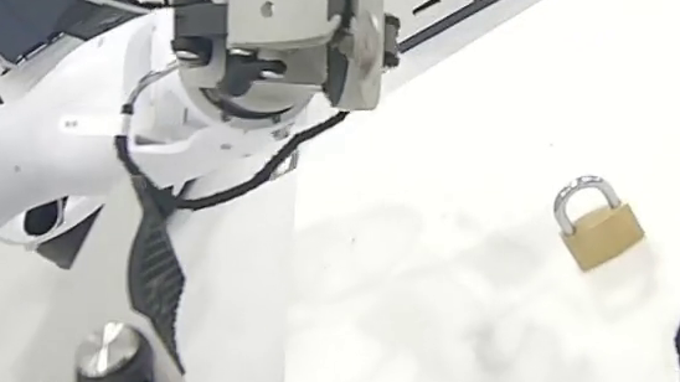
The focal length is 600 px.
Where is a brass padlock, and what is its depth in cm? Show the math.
Position in the image: (606, 230)
Edges: (562, 237), (624, 202)
Span in pixels = √((624 − 562)² + (237 − 202)²) = 71 px
Physical span ≈ 4.2 cm
Depth = focal length × physical span / span in pixels = 600 × 4.2 / 71 = 35.5 cm
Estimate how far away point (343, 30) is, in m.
0.275
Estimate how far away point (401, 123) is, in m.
0.623
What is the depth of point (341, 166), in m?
0.622
